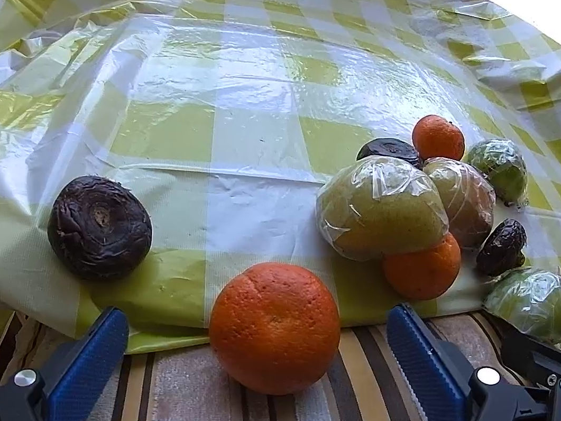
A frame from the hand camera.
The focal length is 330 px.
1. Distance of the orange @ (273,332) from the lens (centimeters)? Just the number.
9.2
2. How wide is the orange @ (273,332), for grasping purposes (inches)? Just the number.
1.7
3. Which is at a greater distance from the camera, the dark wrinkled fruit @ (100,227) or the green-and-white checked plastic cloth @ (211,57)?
green-and-white checked plastic cloth
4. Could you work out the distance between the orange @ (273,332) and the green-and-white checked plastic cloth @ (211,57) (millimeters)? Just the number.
237
